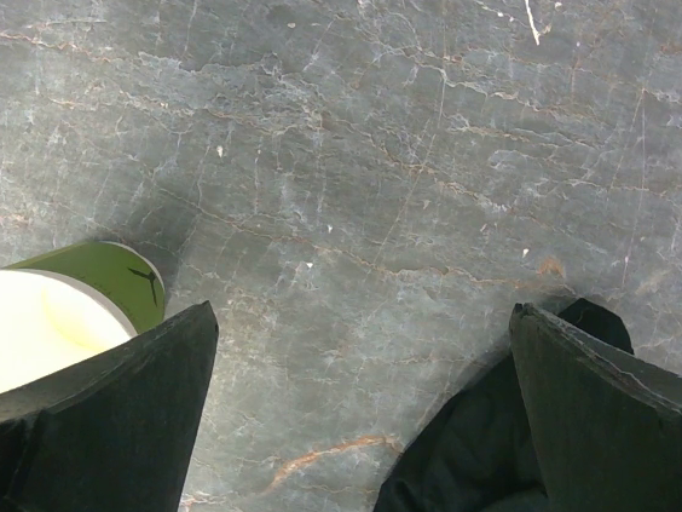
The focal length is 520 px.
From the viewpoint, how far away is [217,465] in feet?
1.082

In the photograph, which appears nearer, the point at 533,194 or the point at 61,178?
the point at 61,178

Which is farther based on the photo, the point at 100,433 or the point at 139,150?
the point at 139,150

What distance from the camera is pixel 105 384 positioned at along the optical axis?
9.0cm

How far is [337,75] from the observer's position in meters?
0.281

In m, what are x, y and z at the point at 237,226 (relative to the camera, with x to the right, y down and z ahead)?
(-0.057, -0.016, 0.294)

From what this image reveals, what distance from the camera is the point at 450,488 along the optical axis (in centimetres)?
31.1

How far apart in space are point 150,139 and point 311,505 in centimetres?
24.9

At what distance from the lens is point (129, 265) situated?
26.0cm

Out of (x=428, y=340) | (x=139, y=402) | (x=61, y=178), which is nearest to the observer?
(x=139, y=402)

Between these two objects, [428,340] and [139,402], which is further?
[428,340]

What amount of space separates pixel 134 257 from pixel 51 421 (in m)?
0.217

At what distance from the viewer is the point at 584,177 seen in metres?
0.314

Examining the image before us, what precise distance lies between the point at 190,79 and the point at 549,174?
8.33 inches

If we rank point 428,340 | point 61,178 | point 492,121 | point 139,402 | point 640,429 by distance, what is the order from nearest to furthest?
point 640,429, point 139,402, point 61,178, point 492,121, point 428,340

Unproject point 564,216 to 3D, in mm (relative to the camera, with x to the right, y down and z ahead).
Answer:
(139, -25, 319)

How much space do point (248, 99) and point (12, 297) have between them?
14.5 centimetres

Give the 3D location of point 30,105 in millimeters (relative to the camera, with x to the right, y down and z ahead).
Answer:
(-153, -74, 266)

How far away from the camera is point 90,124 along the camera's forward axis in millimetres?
271

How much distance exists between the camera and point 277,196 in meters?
0.293

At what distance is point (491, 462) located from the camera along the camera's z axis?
307mm

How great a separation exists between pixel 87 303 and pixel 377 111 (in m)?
0.177

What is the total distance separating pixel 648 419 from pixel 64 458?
0.086m
